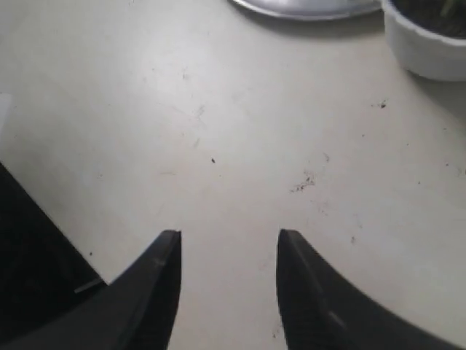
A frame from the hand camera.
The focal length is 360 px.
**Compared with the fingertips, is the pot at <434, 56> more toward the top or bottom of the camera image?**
The pot at <434, 56> is nearer the top of the camera image than the fingertips.

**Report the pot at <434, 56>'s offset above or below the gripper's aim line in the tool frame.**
You'd move 5.4 centimetres up.

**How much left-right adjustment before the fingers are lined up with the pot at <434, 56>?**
It's 12.5 centimetres right.

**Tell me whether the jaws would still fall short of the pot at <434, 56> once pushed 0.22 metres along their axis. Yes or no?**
No.

